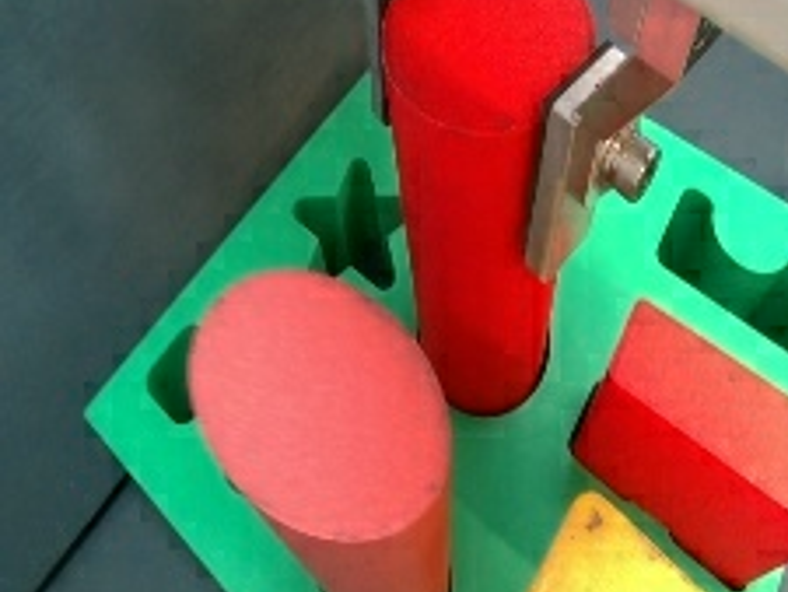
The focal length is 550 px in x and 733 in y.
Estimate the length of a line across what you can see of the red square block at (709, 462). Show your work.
True span ≈ 5.1 cm
Edges: (667, 527), (763, 381)
Apparent span = √((763 - 667)² + (527 - 381)²) = 175 px
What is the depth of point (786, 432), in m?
0.15
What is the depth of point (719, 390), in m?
0.15
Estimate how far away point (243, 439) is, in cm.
9.8
